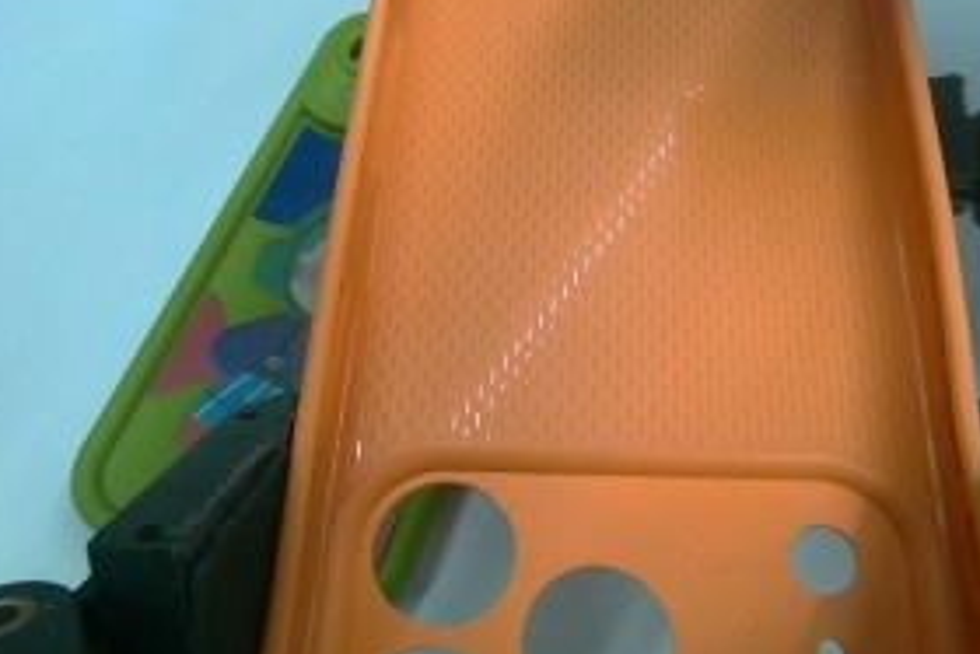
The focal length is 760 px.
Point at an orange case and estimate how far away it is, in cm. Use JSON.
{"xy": [649, 316], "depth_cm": 8.9}
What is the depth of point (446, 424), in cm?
8.5
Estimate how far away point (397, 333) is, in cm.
8.9
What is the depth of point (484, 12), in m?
0.11
